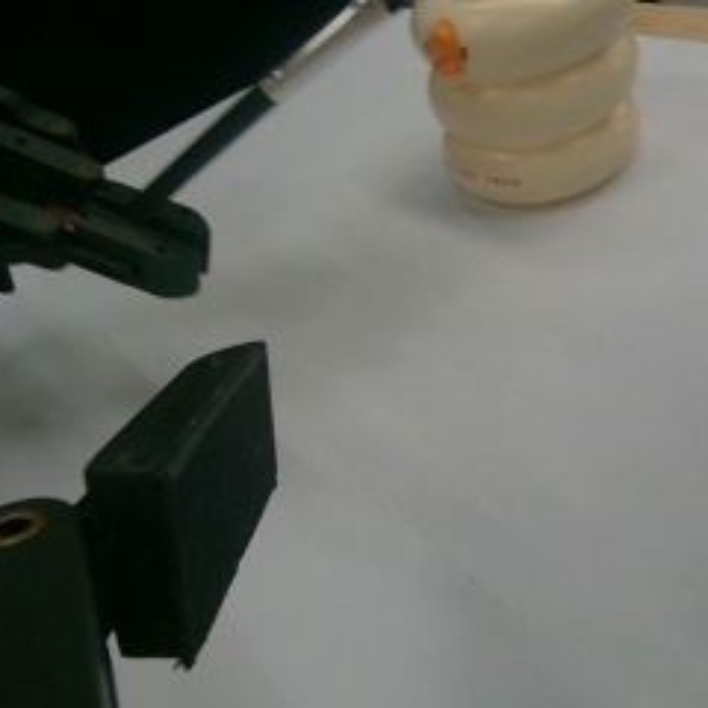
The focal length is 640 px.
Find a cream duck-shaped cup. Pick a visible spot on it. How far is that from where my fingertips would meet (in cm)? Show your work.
Where the fingertips would meet: at (489, 390), depth: about 11.2 cm
Cream duck-shaped cup: at (532, 60), depth: about 26.5 cm
Ahead = object depth - fingertip depth = 26.5 - 11.2 = 15.3 cm
Right of the fingertips: about 3.0 cm
Down from the fingertips: about -12.8 cm
Straight-line distance = sqrt(ahead^2 + right^2 + down^2) = sqrt(15.3^2 + 3.0^2 + (-12.8)^2) = 20.2 cm
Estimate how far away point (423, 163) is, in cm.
38.2
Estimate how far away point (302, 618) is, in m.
0.203
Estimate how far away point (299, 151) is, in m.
0.432
